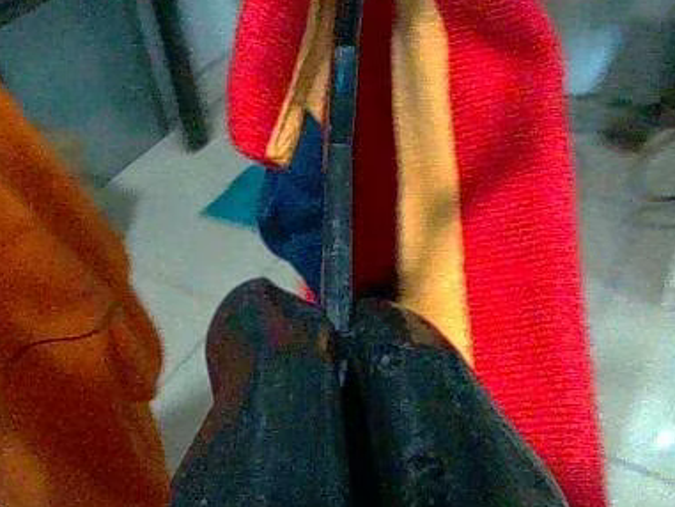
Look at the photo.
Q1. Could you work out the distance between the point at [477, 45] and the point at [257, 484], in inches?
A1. ~3.7 inches

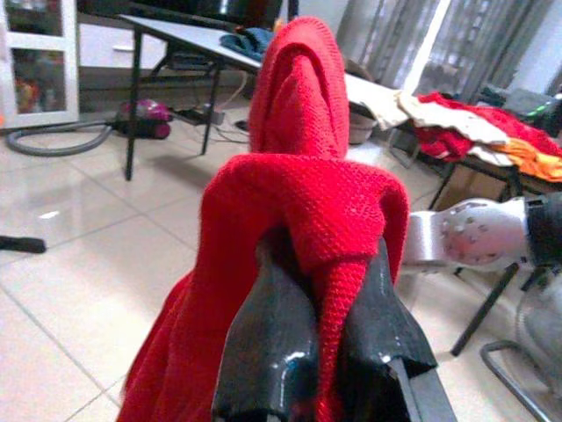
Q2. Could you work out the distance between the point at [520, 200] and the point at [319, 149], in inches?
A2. ~11.5 inches

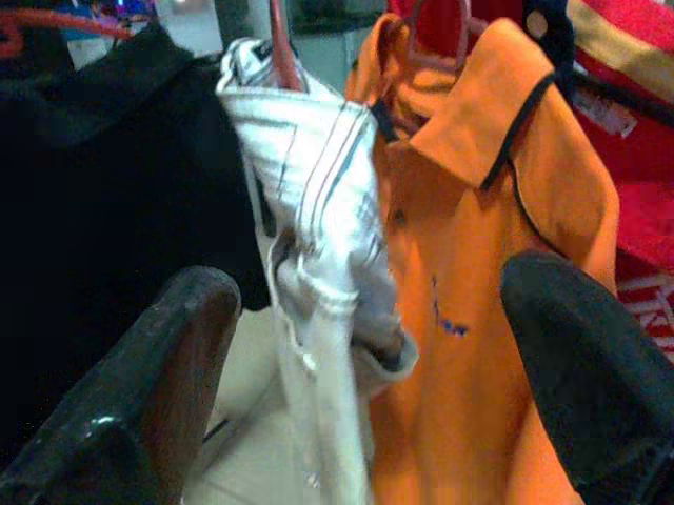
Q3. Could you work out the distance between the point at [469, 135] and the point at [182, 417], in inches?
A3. ~8.1 inches

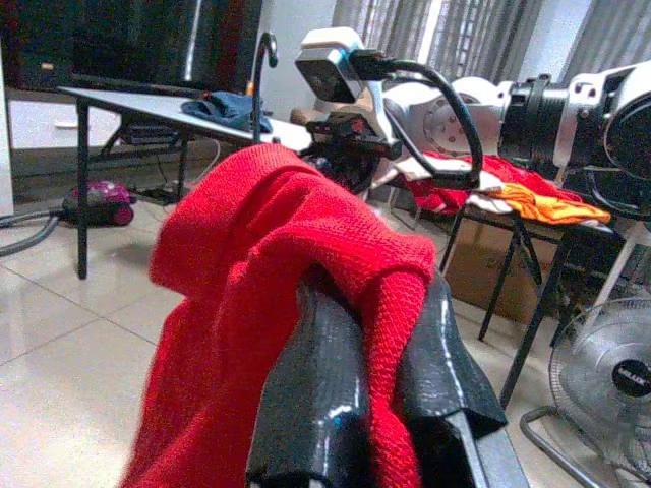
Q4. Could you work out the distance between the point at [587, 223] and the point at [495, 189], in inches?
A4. ~9.5 inches

